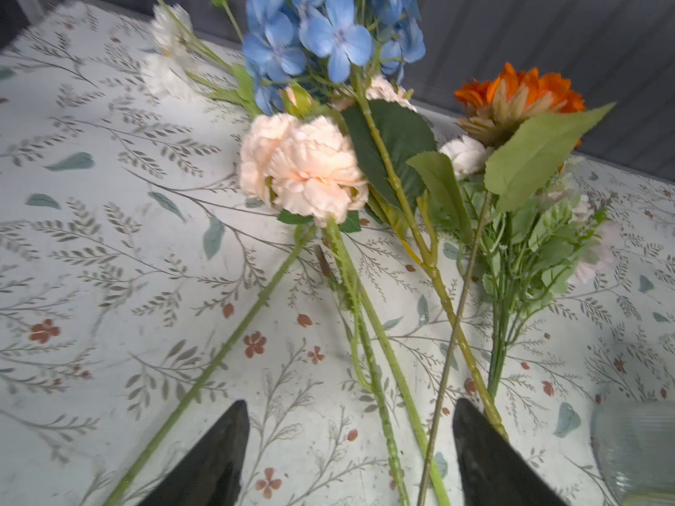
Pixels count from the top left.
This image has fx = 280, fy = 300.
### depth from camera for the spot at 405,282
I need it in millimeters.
257 millimeters

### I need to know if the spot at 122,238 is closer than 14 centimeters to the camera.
nope

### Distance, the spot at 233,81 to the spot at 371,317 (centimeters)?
29.6 centimeters

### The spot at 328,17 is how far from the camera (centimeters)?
19.0 centimeters

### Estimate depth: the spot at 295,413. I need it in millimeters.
193 millimeters

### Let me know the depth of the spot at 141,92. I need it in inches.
11.5 inches

